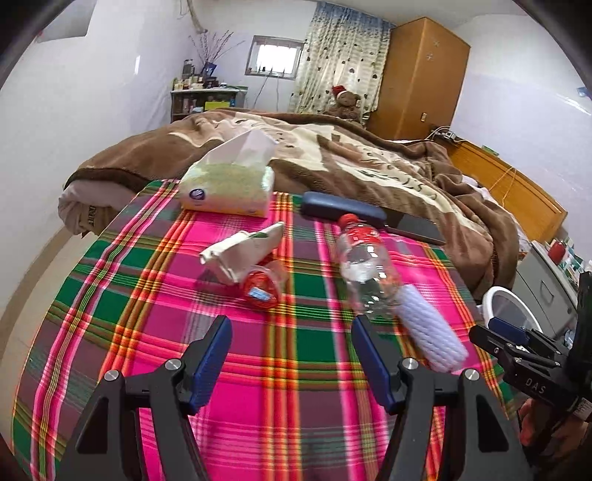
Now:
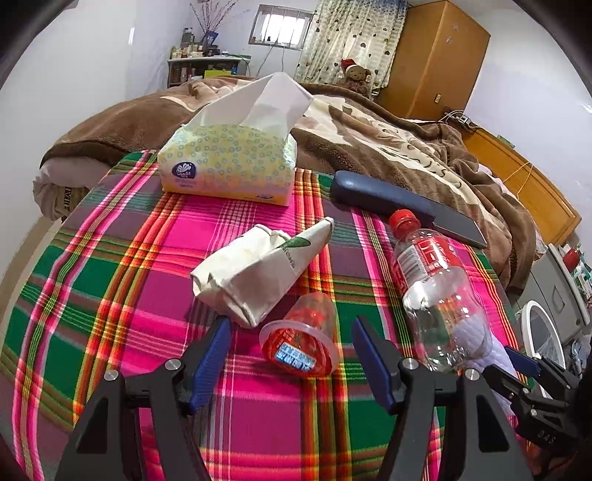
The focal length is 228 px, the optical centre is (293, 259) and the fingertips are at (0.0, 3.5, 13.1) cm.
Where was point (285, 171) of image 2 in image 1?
[263, 193]
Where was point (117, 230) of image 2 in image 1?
[151, 231]
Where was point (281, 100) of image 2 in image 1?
[258, 146]
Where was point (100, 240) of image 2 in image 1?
[139, 237]
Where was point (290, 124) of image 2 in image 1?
[266, 162]
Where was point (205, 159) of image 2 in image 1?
[210, 187]
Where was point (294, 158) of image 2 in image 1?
[271, 185]
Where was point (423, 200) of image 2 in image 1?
[377, 209]
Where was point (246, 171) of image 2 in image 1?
[237, 194]
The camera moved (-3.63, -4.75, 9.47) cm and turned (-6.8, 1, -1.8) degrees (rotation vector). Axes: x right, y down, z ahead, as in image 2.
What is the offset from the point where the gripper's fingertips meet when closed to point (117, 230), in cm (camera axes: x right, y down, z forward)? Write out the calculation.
In image 1: (151, 231)
Lens distortion: large, but it has little effect on this depth
Without the rotation = (151, 231) rotated by (6.8, -1, 1.8) degrees = (143, 198)
Disparity in y = 198 - 230 = -32 px
Pixels from centre = 198 - 259 = -61 px
Depth = (focal length * move down - pixels from centre * move ahead) / disparity = (228 * (-4.75) - (-61) * 9.47) / (-32) = (-1083 - (-577.67)) / (-32) = -505.33 / (-32) = 15.8 cm
Right of the camera: about -15.8 cm
Down from the camera: about -2.6 cm
Offset = (right, down, depth) - fingertips = (-15.8, -2.6, 15.8) - (0.0, 3.5, 13.1) = (-15.8, -6.1, 2.7) cm
Between the fingers? no
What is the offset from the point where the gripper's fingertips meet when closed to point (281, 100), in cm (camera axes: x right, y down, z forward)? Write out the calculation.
In image 1: (258, 146)
Lens distortion: too large to triangulate
Estimated depth: about 16.9 cm
Right of the camera: about -1.1 cm
Down from the camera: about -14.4 cm
Offset = (right, down, depth) - fingertips = (-1.1, -14.4, 16.9) - (0.0, 3.5, 13.1) = (-1.1, -17.9, 3.8) cm
Between the fingers? no
